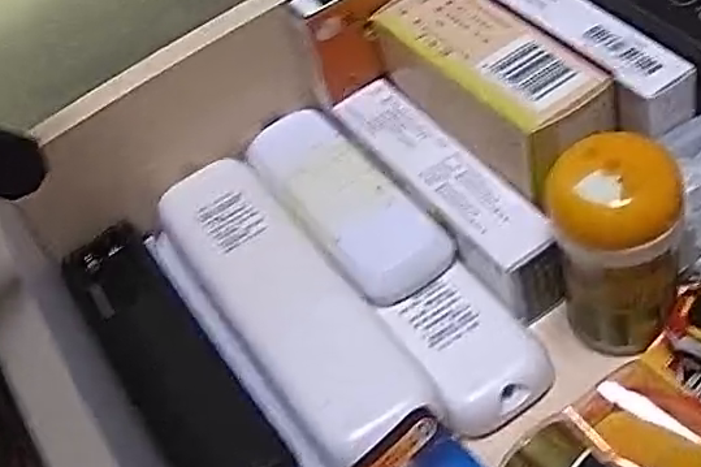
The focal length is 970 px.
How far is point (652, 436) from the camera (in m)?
0.32
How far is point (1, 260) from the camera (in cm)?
25.9
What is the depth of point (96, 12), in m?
0.55
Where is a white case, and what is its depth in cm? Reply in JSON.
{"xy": [327, 350], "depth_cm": 33.6}
